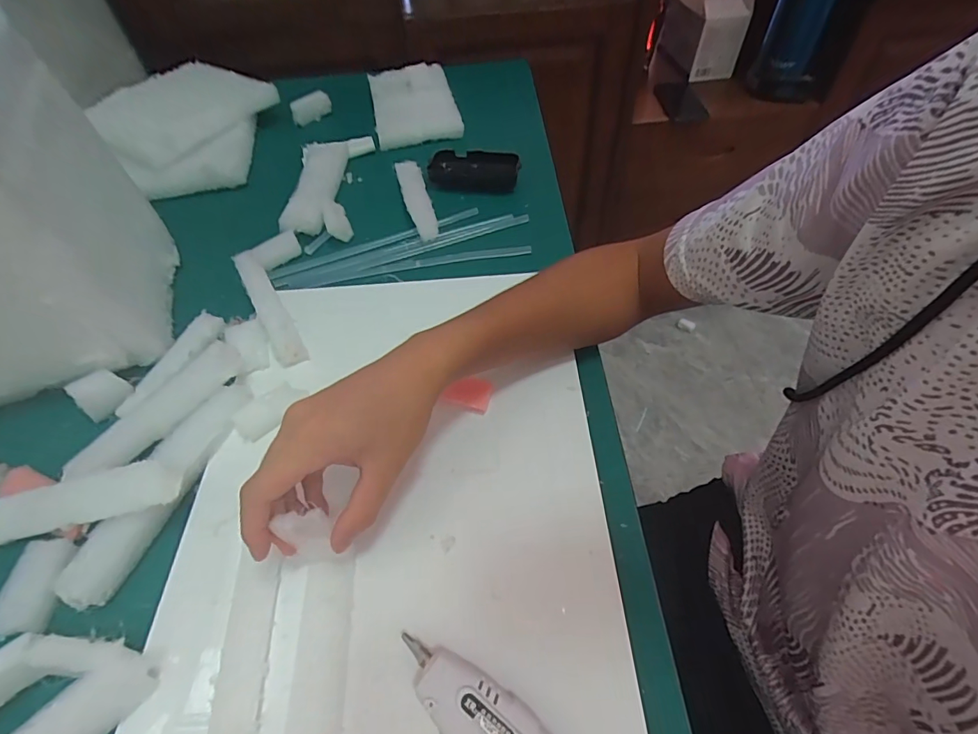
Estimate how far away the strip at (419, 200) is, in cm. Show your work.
Edges: (404, 161), (430, 239)
Real size ≈ 9.8 cm
Apparent size = √((430 − 404)² + (239 − 161)²) = 82 px
Focal length ≈ 470 px
Depth = focal length × real size ÷ apparent size = 470 × 9.8 ÷ 82 = 56.2 cm
